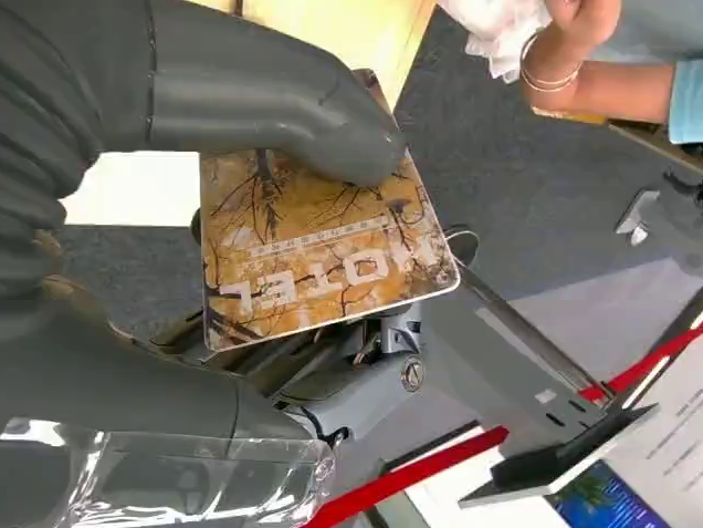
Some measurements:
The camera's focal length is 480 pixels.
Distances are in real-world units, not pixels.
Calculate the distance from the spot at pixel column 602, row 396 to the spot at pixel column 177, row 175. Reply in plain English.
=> They're about 162.5 centimetres apart.
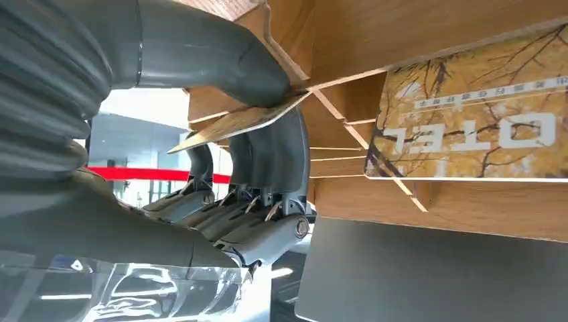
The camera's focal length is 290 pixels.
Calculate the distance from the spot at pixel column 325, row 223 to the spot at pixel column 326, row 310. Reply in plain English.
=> They're about 7.6 centimetres apart.
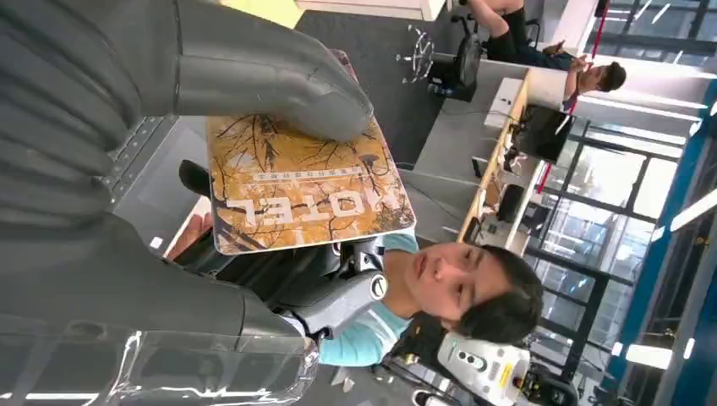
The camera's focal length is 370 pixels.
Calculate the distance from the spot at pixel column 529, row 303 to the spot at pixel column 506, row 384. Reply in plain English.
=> They're about 129.7 centimetres apart.
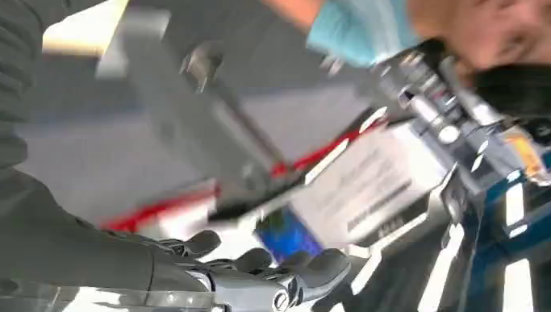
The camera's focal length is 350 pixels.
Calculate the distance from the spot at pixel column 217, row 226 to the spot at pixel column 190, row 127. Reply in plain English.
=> They're about 40.9 centimetres apart.
